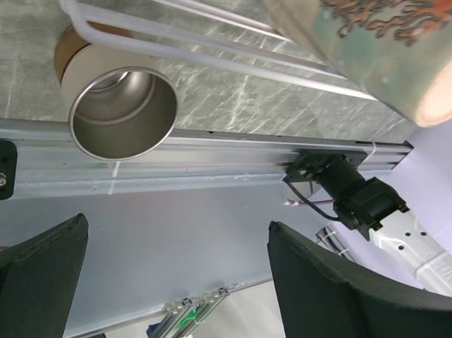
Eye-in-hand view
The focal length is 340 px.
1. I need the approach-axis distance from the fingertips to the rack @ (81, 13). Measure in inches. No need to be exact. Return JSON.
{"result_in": 2}
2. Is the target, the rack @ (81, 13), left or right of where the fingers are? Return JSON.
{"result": "left"}
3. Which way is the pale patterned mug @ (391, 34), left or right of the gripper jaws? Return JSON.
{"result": "right"}
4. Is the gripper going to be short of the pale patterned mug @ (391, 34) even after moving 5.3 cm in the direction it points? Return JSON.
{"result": true}
